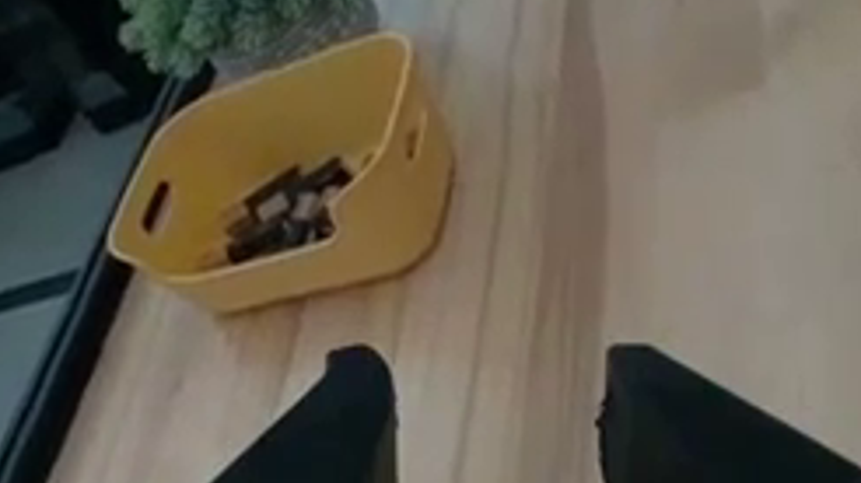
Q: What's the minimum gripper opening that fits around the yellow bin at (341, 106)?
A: Best guess: 16.3 centimeters.
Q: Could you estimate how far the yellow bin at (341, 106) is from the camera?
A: Around 53.4 centimeters.
